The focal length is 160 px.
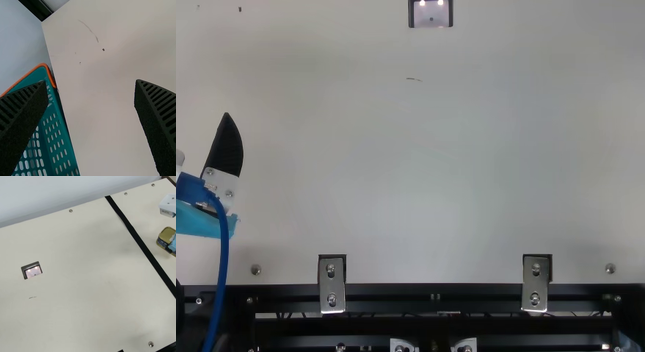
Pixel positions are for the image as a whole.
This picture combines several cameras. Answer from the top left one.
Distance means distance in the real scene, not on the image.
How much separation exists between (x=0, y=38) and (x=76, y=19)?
11.46 inches

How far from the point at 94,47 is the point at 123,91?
126 millimetres

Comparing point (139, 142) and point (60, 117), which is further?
point (60, 117)

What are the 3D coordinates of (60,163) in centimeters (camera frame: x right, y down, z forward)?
(-6.1, 16.9, 37.4)

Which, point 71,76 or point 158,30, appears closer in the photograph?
point 158,30

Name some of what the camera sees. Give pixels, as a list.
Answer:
- teal basket (61, 140)

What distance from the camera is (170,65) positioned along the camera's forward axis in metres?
0.26

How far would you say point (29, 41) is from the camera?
1.929 feet

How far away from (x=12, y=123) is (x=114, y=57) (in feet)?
0.84

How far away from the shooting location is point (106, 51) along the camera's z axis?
32.9 cm

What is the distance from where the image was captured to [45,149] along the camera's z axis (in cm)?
40.6

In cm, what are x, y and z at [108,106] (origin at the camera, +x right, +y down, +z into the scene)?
(3.7, 3.3, 28.7)

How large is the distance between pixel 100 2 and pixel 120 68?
7.73 inches

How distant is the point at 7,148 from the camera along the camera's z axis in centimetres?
8.2

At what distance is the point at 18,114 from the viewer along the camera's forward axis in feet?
0.31

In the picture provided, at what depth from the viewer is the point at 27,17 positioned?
1.685ft

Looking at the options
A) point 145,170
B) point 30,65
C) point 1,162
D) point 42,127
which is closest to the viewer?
point 1,162

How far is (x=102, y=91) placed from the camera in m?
0.30
